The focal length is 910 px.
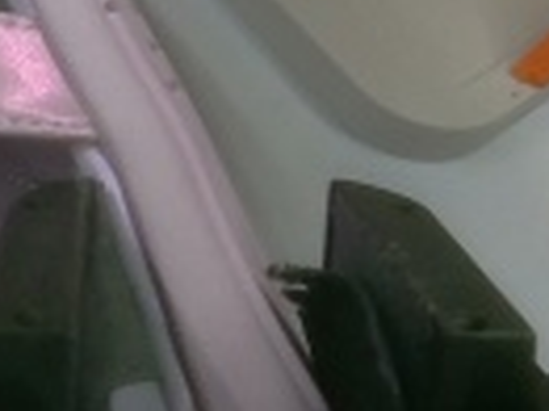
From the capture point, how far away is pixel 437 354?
78 millimetres

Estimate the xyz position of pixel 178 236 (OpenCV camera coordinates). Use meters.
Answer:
(-0.010, 0.003, 0.096)

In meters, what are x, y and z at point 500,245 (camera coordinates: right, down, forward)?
(0.043, 0.008, 0.187)

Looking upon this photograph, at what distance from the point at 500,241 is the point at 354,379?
0.337ft

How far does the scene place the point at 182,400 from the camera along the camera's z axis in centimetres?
9.1

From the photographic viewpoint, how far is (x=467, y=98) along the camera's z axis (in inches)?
7.36

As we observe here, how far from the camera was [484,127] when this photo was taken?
0.610 ft

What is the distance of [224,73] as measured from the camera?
187 mm

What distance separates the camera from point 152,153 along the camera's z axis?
9.9 centimetres

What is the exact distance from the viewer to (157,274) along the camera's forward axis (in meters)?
0.095

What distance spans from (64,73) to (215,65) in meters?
0.083

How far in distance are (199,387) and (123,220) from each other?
0.020 m

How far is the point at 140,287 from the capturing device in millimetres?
95

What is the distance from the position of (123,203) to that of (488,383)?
0.041 m

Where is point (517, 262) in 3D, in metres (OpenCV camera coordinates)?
(0.046, 0.011, 0.186)

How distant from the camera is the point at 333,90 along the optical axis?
185 mm
